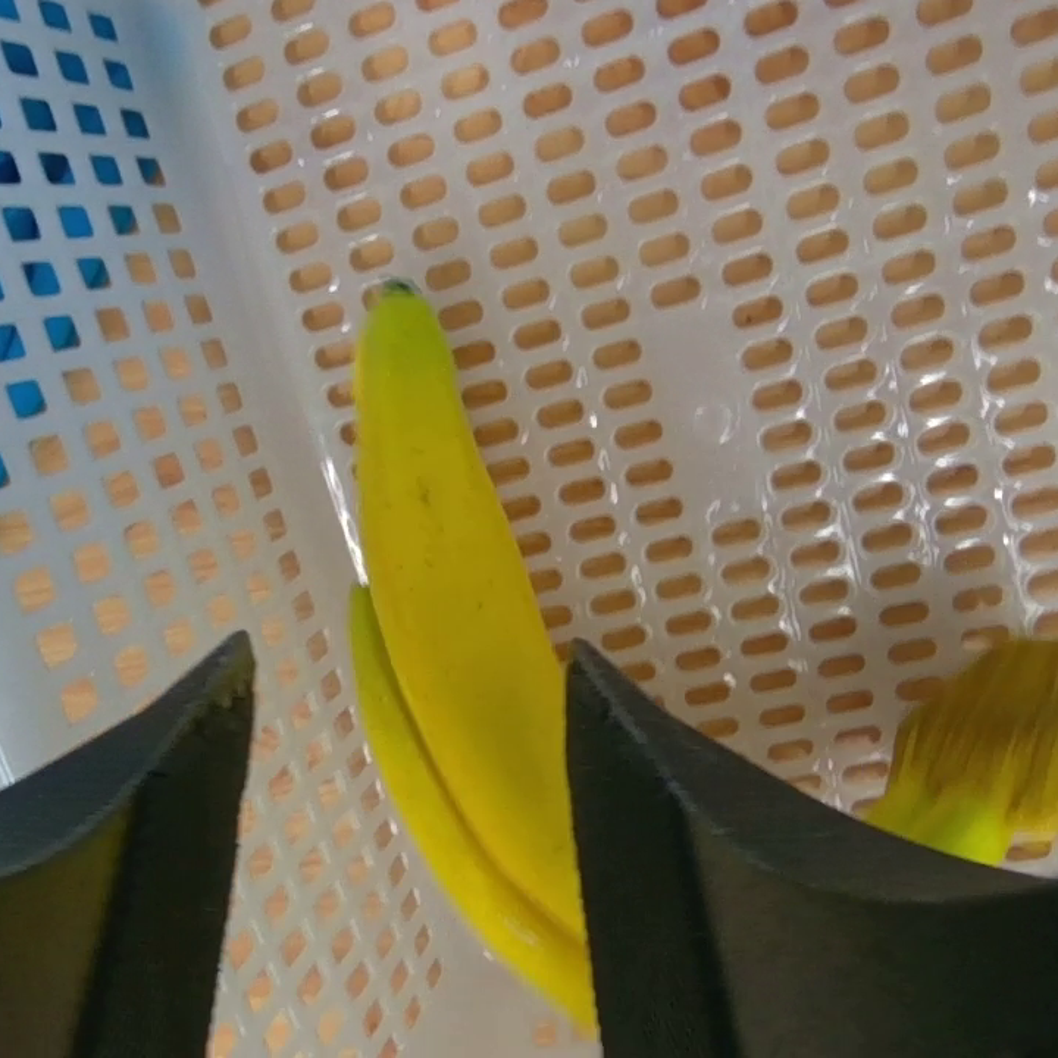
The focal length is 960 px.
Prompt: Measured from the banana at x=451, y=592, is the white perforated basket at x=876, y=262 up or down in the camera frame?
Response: up

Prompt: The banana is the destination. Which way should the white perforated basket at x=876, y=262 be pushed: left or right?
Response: left

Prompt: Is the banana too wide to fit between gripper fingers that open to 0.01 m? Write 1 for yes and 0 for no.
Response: 1

